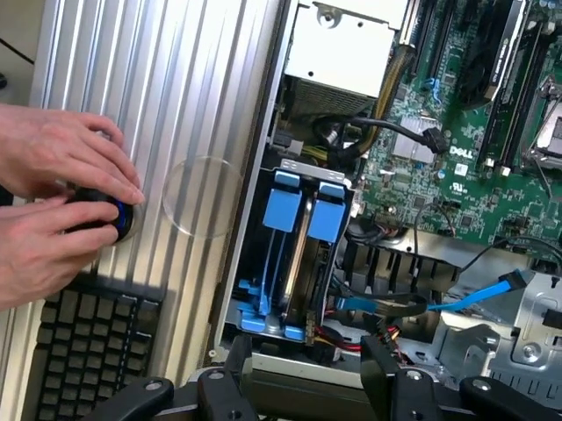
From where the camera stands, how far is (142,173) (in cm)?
39.1

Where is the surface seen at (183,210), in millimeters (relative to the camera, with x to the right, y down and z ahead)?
(-111, -4, 397)

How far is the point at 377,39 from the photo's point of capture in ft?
0.714

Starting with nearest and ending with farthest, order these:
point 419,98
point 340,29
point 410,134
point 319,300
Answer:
point 340,29 < point 319,300 < point 410,134 < point 419,98

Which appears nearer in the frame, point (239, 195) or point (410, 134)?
point (410, 134)

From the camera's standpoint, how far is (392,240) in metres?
0.399

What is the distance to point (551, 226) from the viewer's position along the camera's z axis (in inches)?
15.44

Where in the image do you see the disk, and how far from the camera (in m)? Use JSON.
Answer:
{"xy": [303, 254], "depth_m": 0.248}

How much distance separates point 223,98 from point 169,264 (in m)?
0.200

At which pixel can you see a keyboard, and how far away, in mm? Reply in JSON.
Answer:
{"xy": [89, 343], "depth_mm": 379}

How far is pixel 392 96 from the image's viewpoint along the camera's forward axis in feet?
0.940

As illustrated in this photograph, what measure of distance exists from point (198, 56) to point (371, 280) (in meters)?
0.299

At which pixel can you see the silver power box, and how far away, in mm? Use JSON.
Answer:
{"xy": [338, 53], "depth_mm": 218}

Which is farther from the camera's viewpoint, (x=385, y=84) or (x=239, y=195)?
(x=239, y=195)

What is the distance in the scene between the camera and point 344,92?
8.83 inches

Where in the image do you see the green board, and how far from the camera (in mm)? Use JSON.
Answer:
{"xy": [474, 132], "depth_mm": 376}

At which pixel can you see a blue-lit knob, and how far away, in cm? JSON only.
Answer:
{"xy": [118, 218], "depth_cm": 36.1}

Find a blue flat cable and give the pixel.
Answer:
(479, 294)

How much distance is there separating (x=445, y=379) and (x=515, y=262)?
207 mm

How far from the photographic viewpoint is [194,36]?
0.378 m

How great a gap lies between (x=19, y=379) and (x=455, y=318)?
0.491 metres

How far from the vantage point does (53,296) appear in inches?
14.60

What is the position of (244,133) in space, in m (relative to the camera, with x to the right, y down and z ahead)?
(-0.041, -0.092, 0.393)
